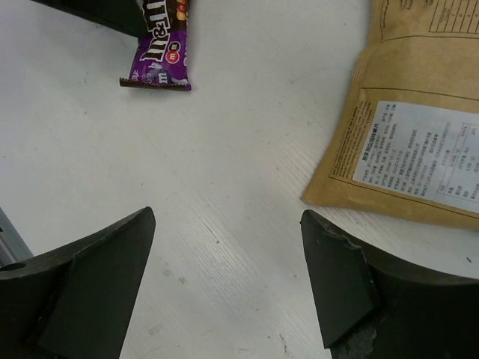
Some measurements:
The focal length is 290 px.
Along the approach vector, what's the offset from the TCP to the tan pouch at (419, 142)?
approximately 6.1 centimeters

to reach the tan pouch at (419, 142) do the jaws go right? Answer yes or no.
yes

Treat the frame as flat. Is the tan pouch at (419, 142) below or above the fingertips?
above

